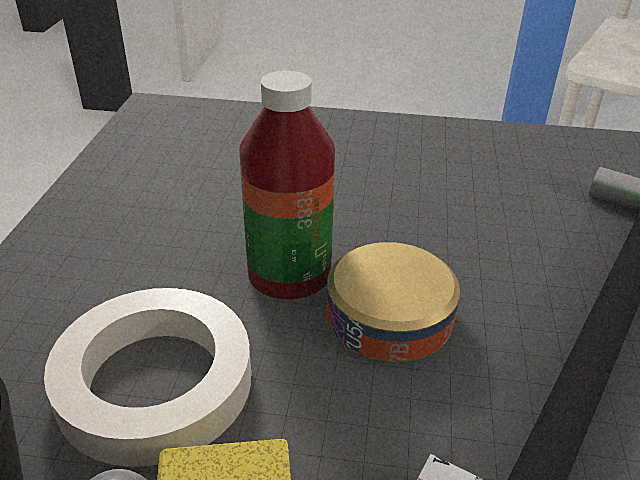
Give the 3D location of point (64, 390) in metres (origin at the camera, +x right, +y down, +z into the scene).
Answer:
(-0.139, 0.082, 0.354)

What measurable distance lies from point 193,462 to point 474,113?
6.691 feet

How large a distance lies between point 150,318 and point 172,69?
2192 millimetres

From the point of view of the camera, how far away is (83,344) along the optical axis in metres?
0.381

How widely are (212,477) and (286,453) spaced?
0.036 meters

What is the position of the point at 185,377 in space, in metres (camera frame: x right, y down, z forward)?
(-0.082, 0.083, 0.393)

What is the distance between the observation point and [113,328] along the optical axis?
0.398 metres

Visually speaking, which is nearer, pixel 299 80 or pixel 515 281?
pixel 299 80

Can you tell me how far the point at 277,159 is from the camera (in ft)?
1.268

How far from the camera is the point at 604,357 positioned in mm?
379

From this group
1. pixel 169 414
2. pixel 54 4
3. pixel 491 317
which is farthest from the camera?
pixel 54 4

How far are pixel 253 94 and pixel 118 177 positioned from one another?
1766mm

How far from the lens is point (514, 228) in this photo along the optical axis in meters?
0.520

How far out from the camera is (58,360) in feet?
1.216

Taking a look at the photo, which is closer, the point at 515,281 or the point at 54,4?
the point at 515,281

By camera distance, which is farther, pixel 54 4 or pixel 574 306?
pixel 54 4

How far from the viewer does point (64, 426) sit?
13.59 inches

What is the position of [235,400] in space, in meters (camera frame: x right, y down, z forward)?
(-0.047, 0.090, 0.362)

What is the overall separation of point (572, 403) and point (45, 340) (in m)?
0.320

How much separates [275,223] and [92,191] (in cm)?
22.1

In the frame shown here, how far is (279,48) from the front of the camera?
2624 mm

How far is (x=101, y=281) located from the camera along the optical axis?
1.515 feet

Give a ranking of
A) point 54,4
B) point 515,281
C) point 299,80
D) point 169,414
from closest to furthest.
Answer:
point 169,414 → point 299,80 → point 515,281 → point 54,4
